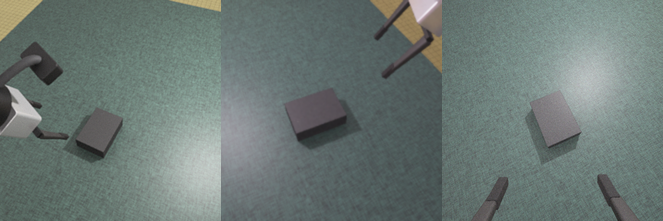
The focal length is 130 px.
1. What's the depth to the box at (555,119)? Measure in inches. Spell it out.
thirteen inches
2. checking depth order, point (643,96) or point (450,179) nearer the camera?
point (450,179)
3. Please tell me the depth of point (614,93) as seen from the camera. Measure in inches. Spell it out.
fifteen inches
4. How far is point (635,171) from me, looking through this camera? Measure in inches. Spell it out.
twelve inches
